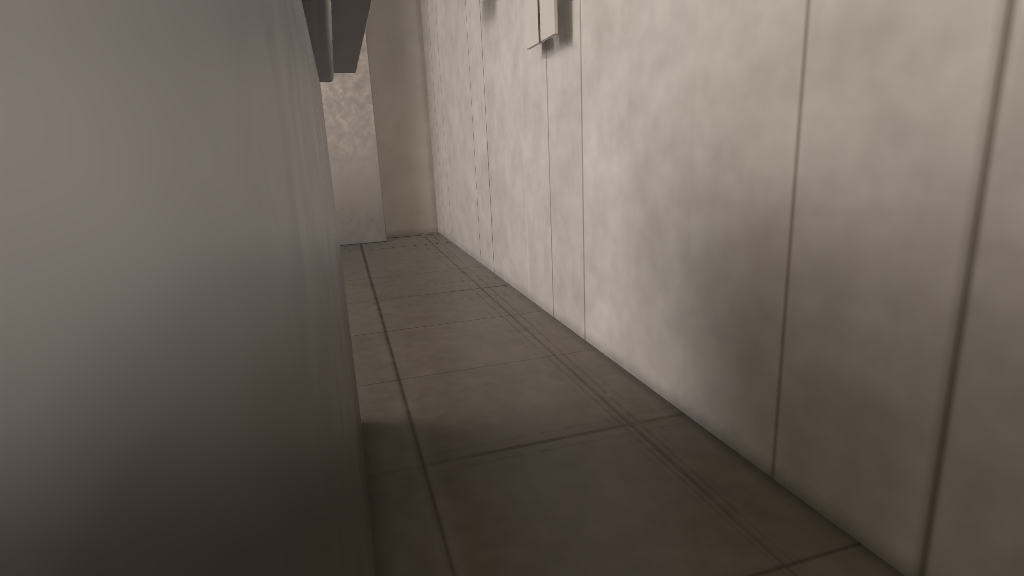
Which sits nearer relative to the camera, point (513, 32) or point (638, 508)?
point (638, 508)

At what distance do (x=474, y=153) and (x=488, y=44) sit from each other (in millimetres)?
660

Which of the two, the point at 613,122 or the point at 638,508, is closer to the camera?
the point at 638,508

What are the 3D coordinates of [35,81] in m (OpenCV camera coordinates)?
(-0.027, -0.012, 0.032)

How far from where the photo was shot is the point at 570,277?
2.010 metres

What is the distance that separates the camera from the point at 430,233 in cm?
467.6

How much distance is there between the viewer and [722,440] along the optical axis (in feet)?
4.111

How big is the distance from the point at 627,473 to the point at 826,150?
2.311 ft

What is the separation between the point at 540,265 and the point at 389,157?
264.3 cm

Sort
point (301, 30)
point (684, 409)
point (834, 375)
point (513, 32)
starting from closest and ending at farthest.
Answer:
point (301, 30) < point (834, 375) < point (684, 409) < point (513, 32)

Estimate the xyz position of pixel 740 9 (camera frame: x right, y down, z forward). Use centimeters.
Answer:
(42.8, -52.2, 104.8)

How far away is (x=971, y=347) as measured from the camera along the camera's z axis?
2.366 feet

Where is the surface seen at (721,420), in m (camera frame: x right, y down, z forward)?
(0.467, 0.296, 1.248)

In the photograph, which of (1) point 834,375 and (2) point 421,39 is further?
(2) point 421,39

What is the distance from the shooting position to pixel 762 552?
0.913m

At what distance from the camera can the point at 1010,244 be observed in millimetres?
666

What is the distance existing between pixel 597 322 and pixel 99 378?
1.823 metres

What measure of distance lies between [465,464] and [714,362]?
59.4 cm

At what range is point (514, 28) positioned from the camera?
228.7cm

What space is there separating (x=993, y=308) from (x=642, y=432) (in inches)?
29.51

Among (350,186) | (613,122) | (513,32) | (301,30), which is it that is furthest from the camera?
(350,186)

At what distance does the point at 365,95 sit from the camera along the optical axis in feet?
13.330

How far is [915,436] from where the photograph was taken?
809 mm
